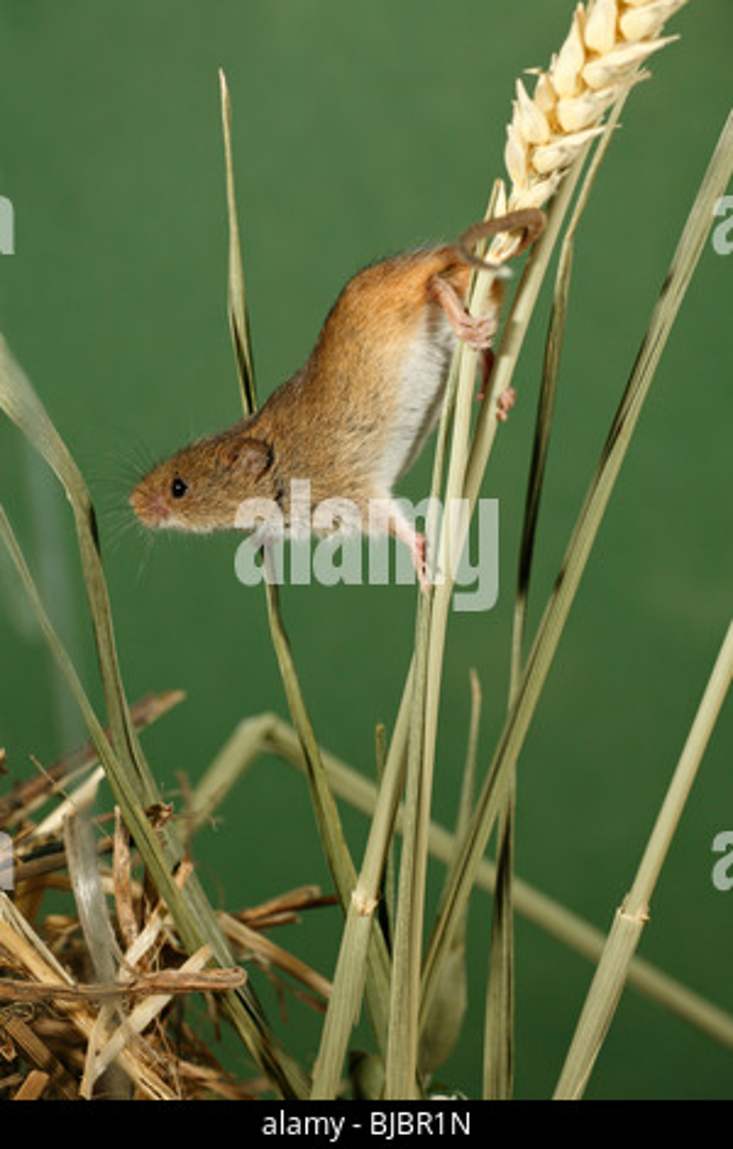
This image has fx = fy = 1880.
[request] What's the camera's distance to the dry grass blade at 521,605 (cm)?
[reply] 24.7
